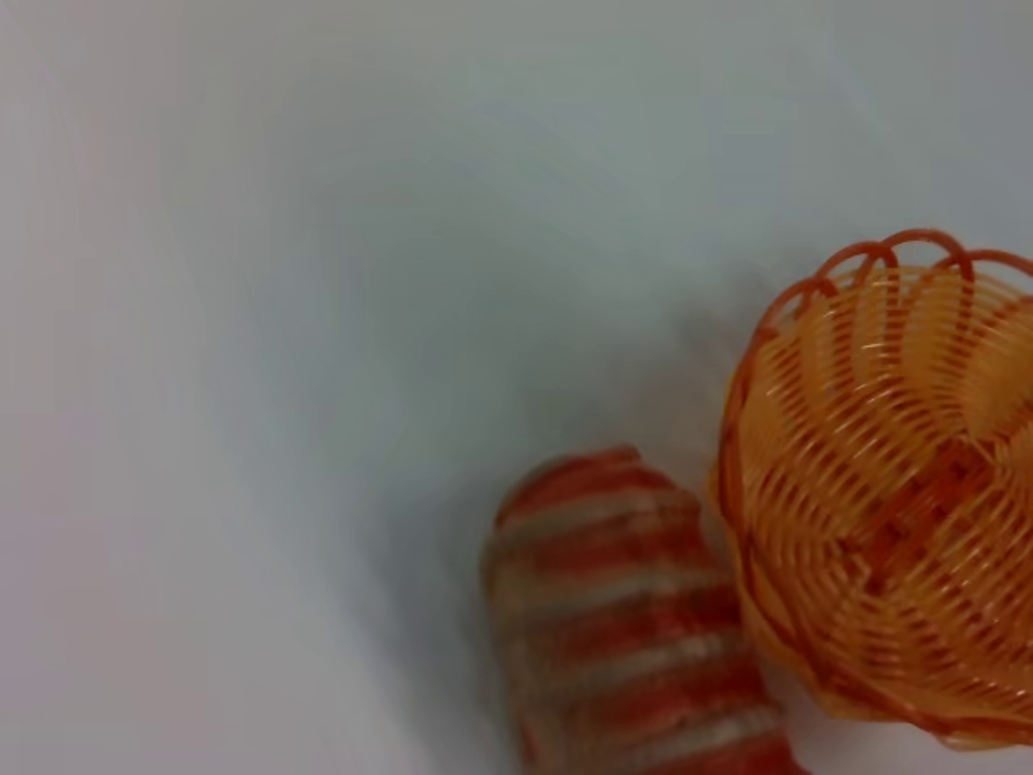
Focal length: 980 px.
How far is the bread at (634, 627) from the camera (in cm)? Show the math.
Real size ≈ 5.8 cm
Endpoints: (497, 659), (738, 604)
Size in pixels = √((738 − 497)² + (659 − 604)²) = 247 px
Distance = focal length × real size ÷ size in pixels = 980 × 5.8 ÷ 247 = 23.0 cm
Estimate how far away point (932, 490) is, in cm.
27.6
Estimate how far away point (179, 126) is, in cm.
27.9
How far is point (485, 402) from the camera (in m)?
0.272
